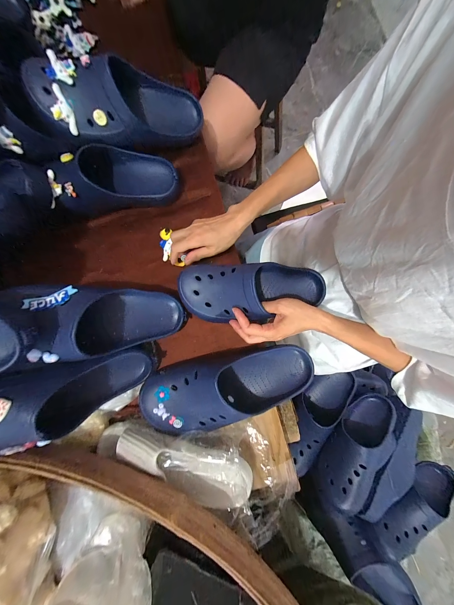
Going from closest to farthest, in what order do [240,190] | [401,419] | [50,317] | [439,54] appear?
1. [439,54]
2. [50,317]
3. [401,419]
4. [240,190]

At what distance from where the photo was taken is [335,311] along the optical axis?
1.365 feet

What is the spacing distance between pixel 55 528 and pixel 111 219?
0.550 meters

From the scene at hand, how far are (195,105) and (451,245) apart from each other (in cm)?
50.3

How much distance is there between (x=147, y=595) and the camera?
0.269 meters

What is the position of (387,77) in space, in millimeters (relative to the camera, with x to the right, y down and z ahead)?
(170, -238, 223)

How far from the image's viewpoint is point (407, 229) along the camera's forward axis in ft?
0.711

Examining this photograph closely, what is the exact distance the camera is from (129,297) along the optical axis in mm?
353

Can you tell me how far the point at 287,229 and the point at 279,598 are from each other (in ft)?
2.102

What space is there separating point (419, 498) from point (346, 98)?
0.836 m

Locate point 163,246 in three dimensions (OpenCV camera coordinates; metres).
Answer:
(-0.132, -0.116, 0.443)

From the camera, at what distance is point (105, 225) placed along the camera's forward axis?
46.3cm

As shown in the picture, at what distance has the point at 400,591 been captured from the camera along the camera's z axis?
533 mm

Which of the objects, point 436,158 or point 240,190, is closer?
point 436,158

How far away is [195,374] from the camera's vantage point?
13.53 inches

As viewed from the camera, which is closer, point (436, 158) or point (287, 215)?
point (436, 158)

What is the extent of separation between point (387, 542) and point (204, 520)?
0.499m

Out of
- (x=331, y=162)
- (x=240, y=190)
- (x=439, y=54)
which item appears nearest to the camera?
(x=439, y=54)

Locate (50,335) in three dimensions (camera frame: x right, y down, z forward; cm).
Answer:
(-24.2, 4.6, 29.5)

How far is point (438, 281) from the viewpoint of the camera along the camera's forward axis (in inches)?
7.80

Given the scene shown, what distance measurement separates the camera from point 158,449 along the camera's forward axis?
12.59 inches

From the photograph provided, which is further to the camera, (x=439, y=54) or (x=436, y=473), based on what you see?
(x=436, y=473)

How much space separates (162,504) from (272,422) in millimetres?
214
